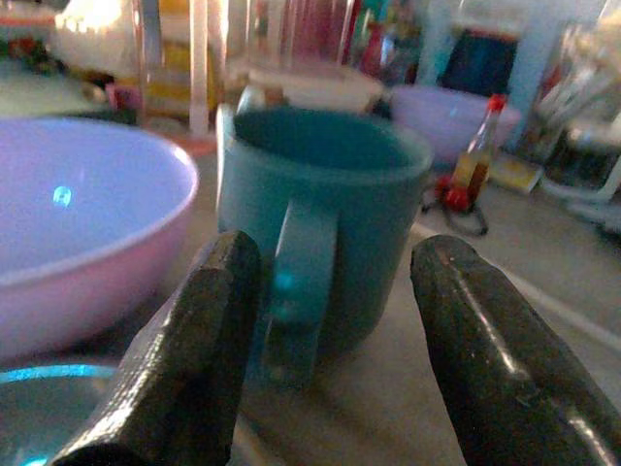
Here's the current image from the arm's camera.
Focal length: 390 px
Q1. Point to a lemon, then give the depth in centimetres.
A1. I can't see the lemon here.

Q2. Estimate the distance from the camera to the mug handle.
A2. 9.8 centimetres

